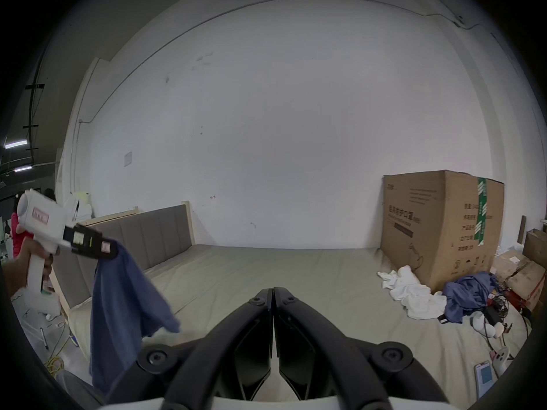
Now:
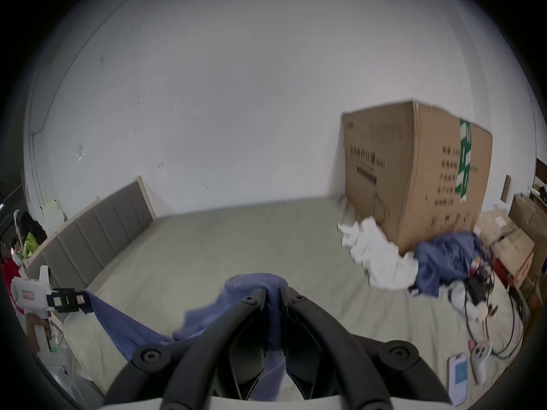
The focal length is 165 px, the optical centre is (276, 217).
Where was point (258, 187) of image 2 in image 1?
[304, 234]
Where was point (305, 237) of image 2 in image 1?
[351, 281]
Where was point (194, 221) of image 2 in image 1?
[239, 255]
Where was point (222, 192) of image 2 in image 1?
[269, 233]
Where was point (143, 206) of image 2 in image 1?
[185, 229]
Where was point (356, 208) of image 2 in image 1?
[391, 260]
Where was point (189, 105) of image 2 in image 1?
[251, 148]
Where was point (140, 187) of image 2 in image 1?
[187, 211]
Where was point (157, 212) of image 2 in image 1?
[197, 239]
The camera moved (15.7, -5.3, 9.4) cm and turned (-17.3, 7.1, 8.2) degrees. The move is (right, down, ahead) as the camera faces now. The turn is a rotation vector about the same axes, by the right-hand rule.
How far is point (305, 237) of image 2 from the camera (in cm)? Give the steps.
Match in image 1: (351, 281)
Lens distortion: too large to triangulate
Depth ≈ 66.1 cm
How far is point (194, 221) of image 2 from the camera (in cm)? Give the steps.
Match in image 1: (239, 255)
Lens distortion: too large to triangulate
Depth ≈ 96.8 cm
